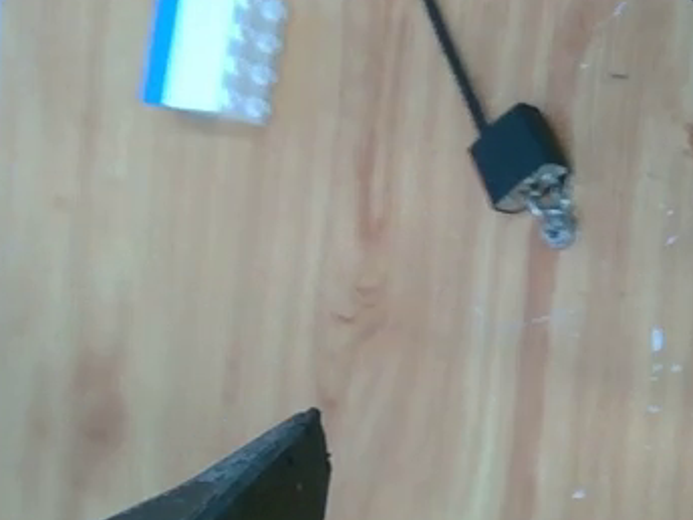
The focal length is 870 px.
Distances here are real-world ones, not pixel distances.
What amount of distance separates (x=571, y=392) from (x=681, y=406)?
0.157ft

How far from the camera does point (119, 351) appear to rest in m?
0.54

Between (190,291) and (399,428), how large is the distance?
0.16m

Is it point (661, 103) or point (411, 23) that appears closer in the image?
point (661, 103)

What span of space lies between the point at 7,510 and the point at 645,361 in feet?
1.46

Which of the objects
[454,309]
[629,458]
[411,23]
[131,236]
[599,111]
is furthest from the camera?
[131,236]

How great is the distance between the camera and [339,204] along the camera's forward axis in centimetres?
43.2

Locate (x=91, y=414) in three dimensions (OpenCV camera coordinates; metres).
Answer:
(-0.144, 0.091, 0.547)

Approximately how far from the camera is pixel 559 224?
13.70 inches

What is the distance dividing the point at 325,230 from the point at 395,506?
136 mm

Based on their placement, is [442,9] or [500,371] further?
[442,9]

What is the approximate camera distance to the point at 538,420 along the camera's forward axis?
0.35 m

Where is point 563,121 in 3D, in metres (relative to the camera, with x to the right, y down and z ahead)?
(0.089, -0.057, 0.354)

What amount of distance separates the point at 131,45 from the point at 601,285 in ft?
1.09

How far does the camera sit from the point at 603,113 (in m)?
0.34

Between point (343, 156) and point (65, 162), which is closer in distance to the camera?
point (343, 156)

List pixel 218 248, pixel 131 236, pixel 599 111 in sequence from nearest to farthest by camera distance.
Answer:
pixel 599 111 → pixel 218 248 → pixel 131 236

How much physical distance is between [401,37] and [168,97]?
0.415ft

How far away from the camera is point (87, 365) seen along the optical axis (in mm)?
553

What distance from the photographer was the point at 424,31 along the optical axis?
1.339 ft

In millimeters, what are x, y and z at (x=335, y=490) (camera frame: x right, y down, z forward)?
(-5, 109, 418)

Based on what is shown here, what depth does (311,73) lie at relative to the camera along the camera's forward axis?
45.3cm

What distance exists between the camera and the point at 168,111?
0.53 meters
